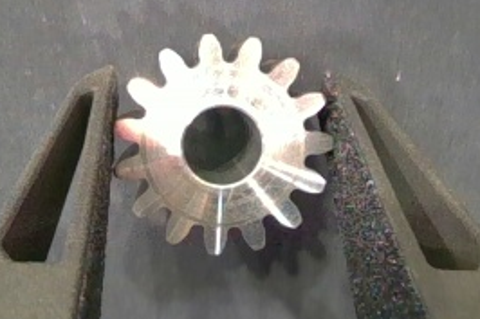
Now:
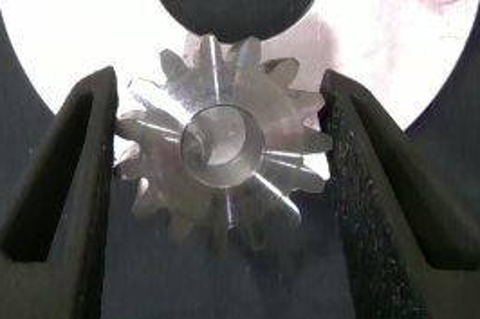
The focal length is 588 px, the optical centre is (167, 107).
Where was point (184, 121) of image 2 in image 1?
moved
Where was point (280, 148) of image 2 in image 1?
moved
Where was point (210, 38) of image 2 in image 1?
moved
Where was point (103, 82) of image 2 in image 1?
on the gripper
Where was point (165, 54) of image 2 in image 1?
moved
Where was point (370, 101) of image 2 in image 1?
on the gripper
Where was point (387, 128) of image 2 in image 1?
on the gripper
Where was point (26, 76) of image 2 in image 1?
out of view
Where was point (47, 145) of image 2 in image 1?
on the gripper
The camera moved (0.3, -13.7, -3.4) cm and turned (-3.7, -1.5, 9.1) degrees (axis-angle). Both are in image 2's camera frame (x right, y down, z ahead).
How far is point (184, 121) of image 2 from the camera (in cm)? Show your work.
In image 1: it moved, so can't triangulate
Depth ≈ 11.2 cm
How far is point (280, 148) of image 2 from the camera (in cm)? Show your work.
In image 1: it moved, so can't triangulate
Depth ≈ 11.2 cm
